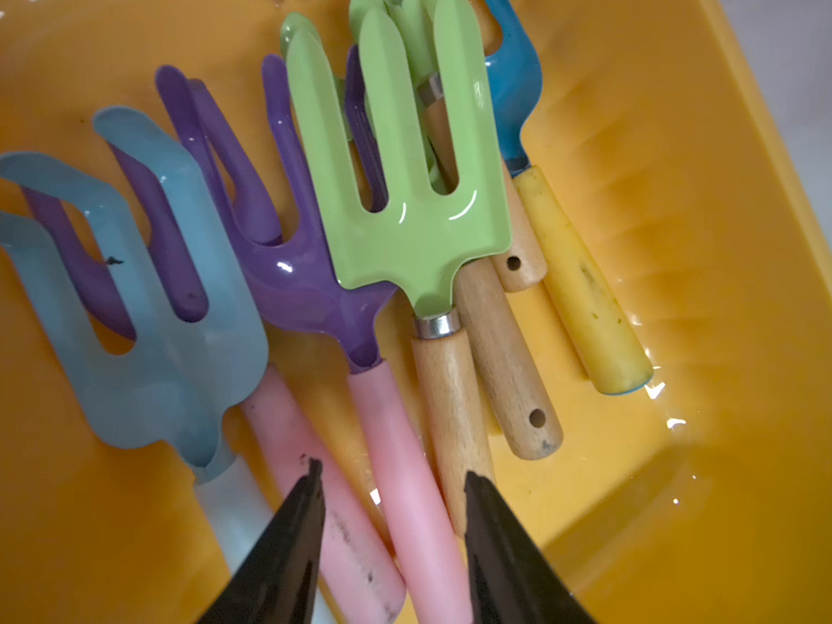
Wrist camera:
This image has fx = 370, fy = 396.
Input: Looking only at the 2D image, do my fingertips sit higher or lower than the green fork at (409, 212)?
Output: lower
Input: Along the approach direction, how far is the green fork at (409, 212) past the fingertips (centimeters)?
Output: around 6.9 centimeters
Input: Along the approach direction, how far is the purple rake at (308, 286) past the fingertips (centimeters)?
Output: around 6.3 centimeters
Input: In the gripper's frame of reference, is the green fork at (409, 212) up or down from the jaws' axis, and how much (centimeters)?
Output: 5.1 centimeters up
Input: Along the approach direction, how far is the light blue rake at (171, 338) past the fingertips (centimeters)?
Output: around 4.3 centimeters
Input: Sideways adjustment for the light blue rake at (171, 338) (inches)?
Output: 2.9 inches to the left
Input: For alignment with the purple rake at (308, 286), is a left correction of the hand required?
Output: yes
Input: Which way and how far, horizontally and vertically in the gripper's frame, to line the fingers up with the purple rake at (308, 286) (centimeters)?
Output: 3.1 centimeters to the left / 2.6 centimeters up
